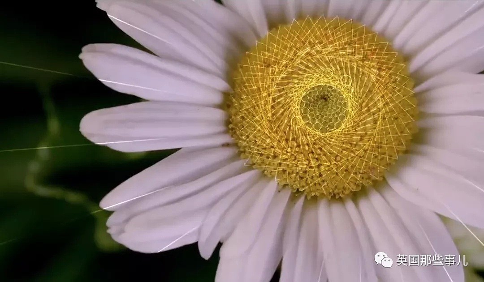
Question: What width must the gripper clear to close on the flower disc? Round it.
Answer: 0.02 metres

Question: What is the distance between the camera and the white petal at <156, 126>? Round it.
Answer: 0.06 metres

